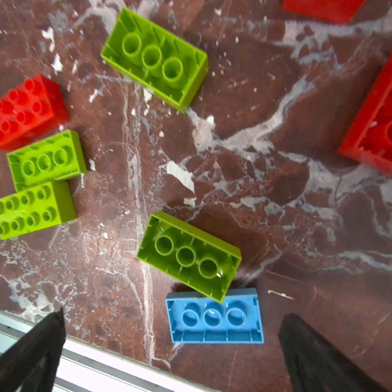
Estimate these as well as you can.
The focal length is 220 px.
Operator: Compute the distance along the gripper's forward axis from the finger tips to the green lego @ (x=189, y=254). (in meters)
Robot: 0.058
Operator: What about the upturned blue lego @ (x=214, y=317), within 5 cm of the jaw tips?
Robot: No
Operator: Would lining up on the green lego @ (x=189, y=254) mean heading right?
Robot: Yes
